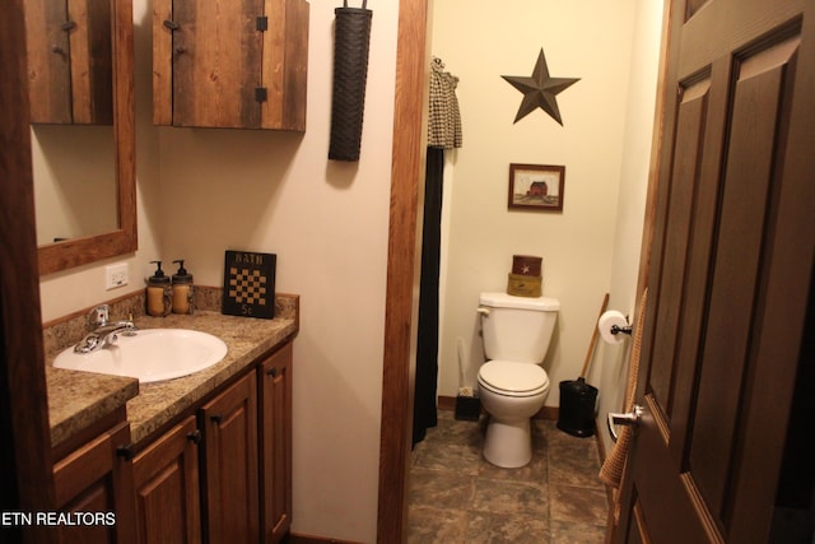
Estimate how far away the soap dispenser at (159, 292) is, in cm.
212.1
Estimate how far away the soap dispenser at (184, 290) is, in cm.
217.6
